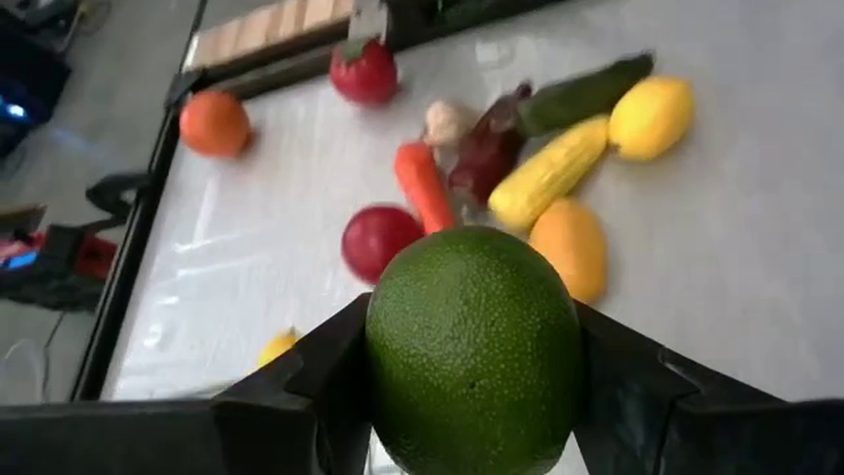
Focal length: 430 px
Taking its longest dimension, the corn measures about 11.3 cm.
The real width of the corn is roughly 3.6 cm.
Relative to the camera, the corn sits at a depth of 32.0 cm.
